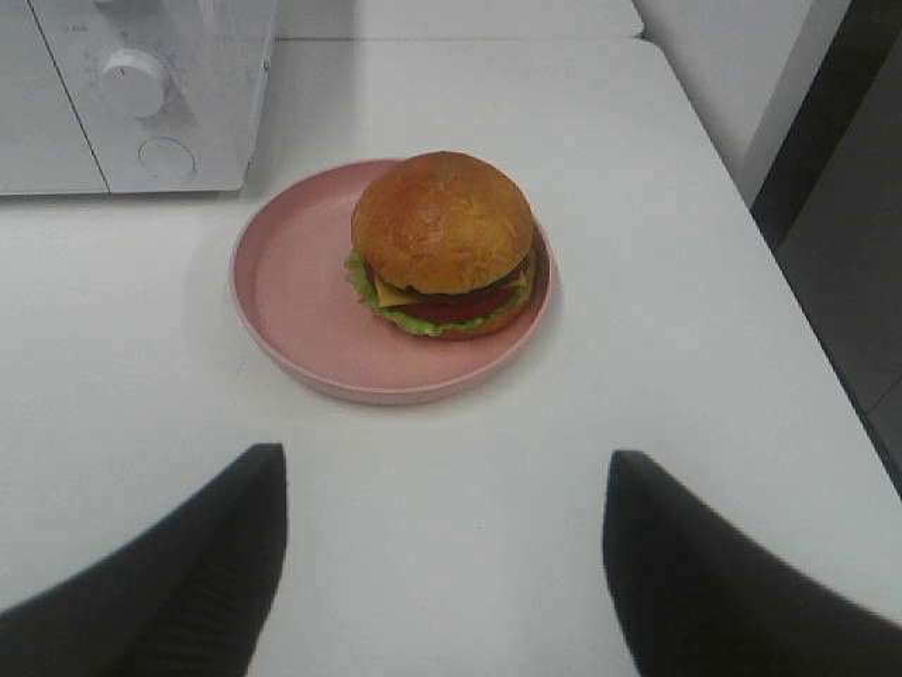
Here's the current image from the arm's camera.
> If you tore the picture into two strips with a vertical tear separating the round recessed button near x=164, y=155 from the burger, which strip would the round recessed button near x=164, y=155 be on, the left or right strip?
left
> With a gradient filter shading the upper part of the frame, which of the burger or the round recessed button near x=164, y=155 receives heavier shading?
the round recessed button
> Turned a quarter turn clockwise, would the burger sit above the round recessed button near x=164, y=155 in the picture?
no
